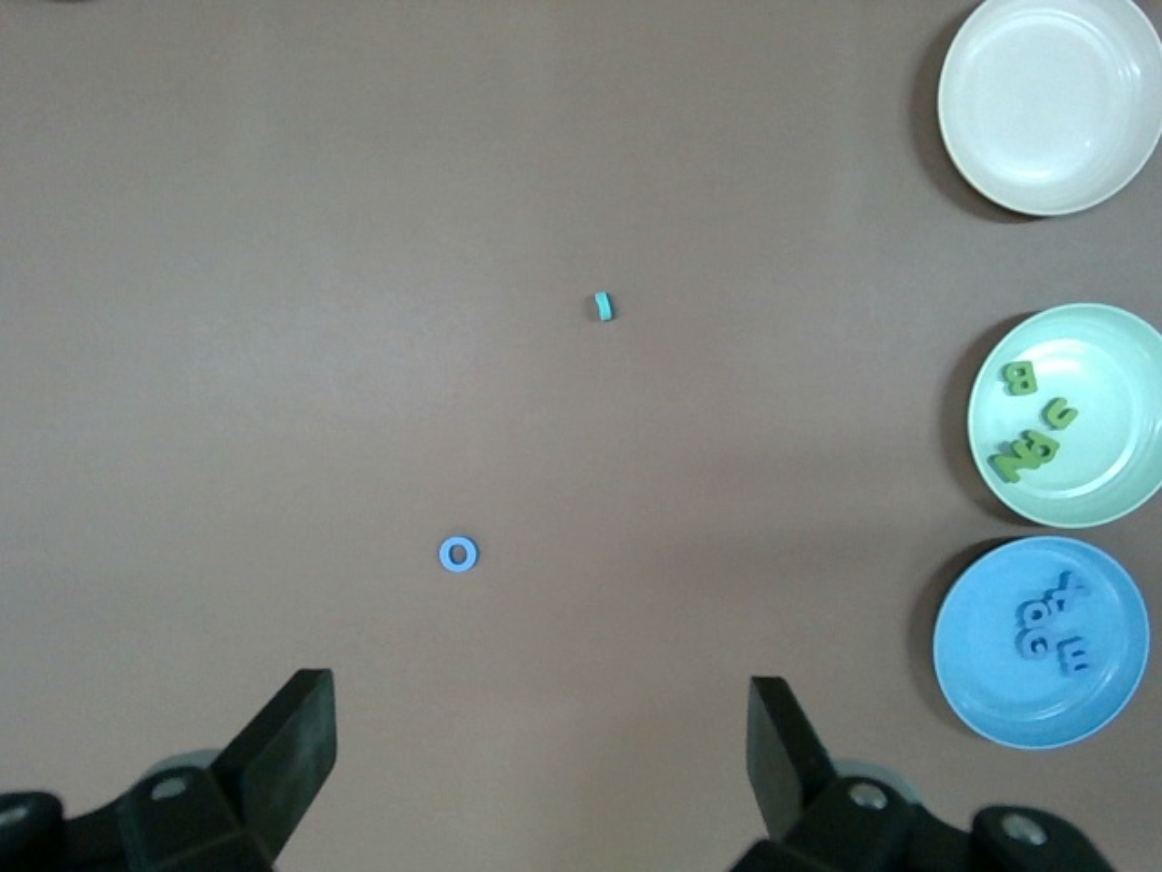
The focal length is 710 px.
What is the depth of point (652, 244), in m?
0.627
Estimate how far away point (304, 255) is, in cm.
62.2
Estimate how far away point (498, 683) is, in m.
0.654
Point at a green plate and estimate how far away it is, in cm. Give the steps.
Pixel: (1066, 391)
Endpoints: (1064, 306), (1064, 527)
Apparent size = 527 - 306 = 221 px
Real size ~ 19.7 cm
Distance = focal length * real size / apparent size = 710 * 19.7 / 221 = 63.3 cm
